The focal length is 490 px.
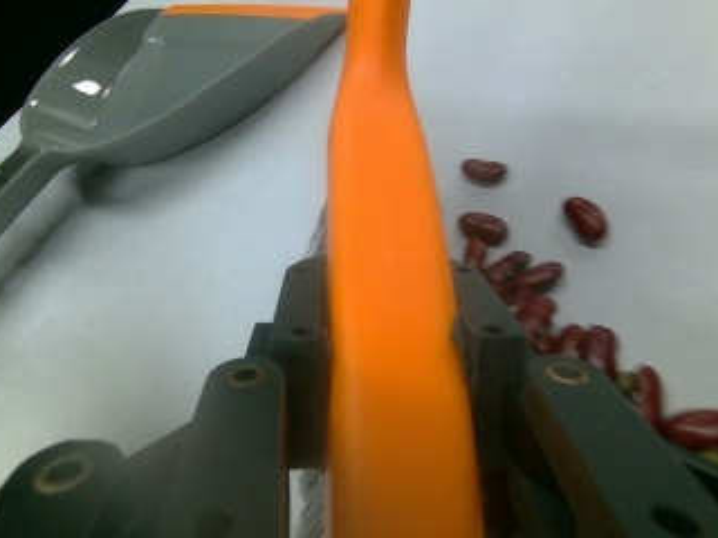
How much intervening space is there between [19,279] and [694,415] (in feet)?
0.926

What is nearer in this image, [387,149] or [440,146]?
[387,149]

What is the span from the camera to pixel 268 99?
23.8 centimetres

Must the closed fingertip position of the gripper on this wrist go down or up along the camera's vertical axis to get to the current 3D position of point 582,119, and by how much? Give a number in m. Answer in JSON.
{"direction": "up", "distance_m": 0.055}

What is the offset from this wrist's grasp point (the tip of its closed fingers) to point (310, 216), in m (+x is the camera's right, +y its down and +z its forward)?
(-0.022, -0.026, 0.073)

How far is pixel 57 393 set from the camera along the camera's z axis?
188mm

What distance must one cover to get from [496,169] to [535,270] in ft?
0.133

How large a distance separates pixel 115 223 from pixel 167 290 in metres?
0.066

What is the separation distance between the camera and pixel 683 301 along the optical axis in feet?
0.402

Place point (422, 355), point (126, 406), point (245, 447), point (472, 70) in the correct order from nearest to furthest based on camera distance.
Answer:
point (245, 447), point (422, 355), point (126, 406), point (472, 70)

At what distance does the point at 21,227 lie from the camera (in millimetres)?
268

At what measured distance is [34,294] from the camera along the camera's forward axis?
0.753ft

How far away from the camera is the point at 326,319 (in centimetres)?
8.2

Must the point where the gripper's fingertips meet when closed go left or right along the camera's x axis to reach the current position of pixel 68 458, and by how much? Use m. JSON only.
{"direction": "left", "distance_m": 0.039}

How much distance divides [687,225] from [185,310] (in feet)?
0.541

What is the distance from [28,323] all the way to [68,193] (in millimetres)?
85

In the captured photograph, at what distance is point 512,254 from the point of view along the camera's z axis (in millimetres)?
145

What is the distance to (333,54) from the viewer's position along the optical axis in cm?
23.8

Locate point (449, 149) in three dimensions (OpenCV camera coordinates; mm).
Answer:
(33, -43, 177)

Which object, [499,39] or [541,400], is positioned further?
[499,39]

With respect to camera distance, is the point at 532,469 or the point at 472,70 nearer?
the point at 532,469

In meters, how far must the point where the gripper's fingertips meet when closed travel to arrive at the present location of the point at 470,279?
0.026

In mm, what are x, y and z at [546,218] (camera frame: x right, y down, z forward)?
(56, -15, 148)

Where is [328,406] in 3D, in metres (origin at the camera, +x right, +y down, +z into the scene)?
(-0.005, 0.022, 0.076)

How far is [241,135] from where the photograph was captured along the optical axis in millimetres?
232

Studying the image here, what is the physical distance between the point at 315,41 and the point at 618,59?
5.24 inches

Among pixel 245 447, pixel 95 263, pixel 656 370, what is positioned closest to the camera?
pixel 245 447
